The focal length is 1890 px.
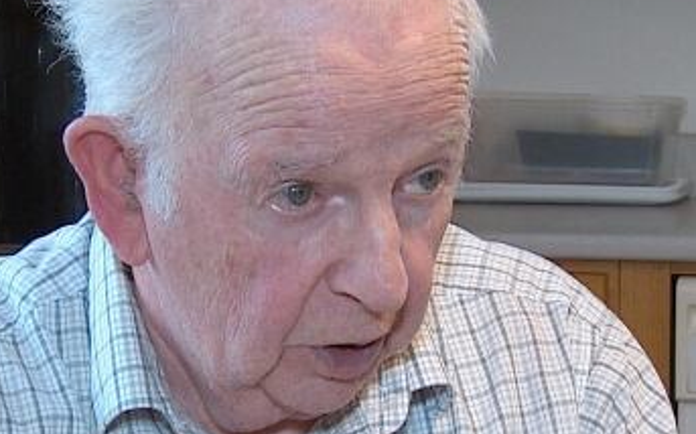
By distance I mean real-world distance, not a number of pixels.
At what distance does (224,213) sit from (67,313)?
22cm

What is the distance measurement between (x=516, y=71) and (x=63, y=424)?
2.20 m

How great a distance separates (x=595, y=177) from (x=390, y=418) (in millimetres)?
1844

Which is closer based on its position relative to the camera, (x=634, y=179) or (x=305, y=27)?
(x=305, y=27)

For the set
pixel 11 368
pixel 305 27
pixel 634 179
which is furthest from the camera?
pixel 634 179

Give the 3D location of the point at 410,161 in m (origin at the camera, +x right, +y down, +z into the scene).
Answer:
(0.04, -0.03, 1.10)

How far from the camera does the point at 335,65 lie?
1.07 metres

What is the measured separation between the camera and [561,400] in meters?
1.33

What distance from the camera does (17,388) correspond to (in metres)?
1.26

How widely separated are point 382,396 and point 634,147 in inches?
73.4

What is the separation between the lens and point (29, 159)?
8.81 ft

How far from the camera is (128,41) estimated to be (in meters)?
1.12

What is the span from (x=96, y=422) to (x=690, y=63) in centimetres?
220

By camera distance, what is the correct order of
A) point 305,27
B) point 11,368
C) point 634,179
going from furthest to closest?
point 634,179, point 11,368, point 305,27

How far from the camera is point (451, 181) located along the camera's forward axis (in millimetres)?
1137

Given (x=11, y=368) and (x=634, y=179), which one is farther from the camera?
(x=634, y=179)

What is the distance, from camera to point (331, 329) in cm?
113

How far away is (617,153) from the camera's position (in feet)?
10.1

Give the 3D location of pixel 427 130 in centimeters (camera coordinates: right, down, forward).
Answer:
(5, -5, 109)

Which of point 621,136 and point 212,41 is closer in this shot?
point 212,41

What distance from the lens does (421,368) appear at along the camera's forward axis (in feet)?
4.21

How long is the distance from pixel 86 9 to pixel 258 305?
0.21 m

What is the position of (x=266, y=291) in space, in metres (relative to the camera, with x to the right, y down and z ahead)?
(-0.05, 0.04, 1.13)
